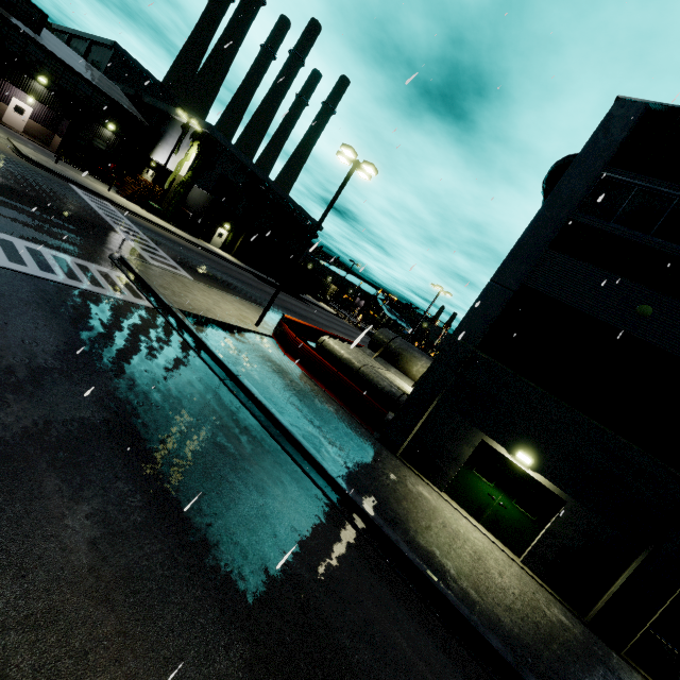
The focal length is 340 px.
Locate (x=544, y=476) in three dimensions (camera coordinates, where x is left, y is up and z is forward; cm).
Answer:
(-669, -447, 1112)

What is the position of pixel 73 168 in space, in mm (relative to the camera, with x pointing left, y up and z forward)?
(25295, 16308, 32312)

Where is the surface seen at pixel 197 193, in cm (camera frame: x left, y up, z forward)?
(1702, 1740, 4050)

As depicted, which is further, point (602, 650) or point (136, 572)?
point (602, 650)

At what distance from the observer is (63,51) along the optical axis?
34.3 m

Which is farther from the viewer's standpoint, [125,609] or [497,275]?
[497,275]

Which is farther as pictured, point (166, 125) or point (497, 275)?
point (166, 125)

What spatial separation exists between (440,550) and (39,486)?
30.6 feet

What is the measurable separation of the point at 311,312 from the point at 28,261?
3306 centimetres

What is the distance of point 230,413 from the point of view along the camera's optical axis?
9.05 metres

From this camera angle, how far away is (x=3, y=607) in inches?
130

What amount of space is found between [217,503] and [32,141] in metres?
43.0

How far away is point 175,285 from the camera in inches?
635

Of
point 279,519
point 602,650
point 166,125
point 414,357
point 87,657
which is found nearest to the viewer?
point 87,657

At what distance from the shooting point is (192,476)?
627cm

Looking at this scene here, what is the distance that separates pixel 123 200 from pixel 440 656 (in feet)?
127

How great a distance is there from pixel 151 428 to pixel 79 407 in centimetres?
127

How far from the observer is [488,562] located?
987 centimetres

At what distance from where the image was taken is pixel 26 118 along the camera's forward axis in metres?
32.7

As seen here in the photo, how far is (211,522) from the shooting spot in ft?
18.4

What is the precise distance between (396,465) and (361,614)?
22.8ft

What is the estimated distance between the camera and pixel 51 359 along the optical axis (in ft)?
22.5

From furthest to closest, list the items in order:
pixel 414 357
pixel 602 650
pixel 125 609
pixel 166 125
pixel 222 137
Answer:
1. pixel 166 125
2. pixel 222 137
3. pixel 414 357
4. pixel 602 650
5. pixel 125 609
